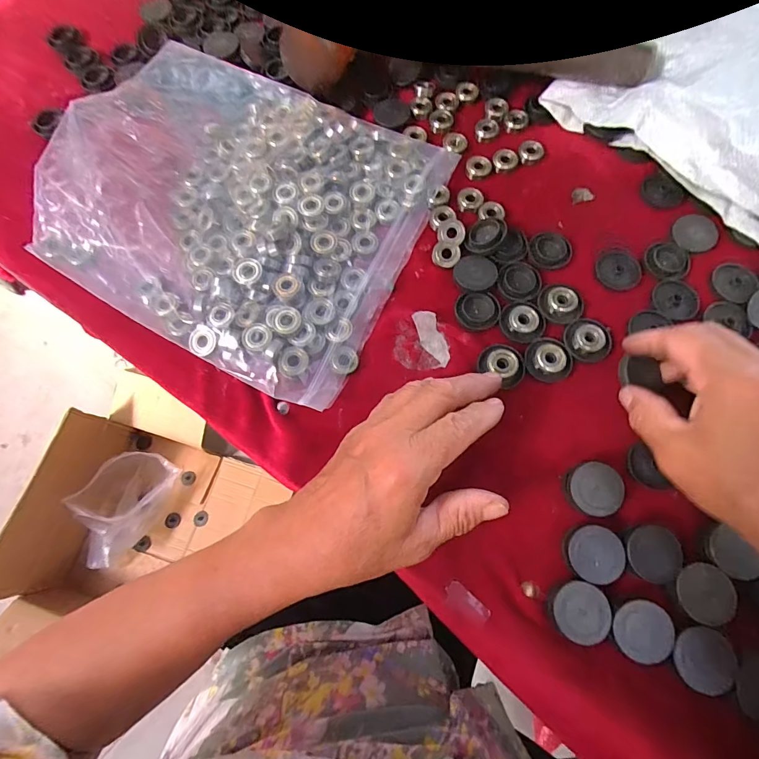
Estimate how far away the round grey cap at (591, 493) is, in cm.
26.1
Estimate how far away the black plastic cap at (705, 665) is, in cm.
22.6
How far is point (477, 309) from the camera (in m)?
0.304
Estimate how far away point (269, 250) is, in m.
0.297
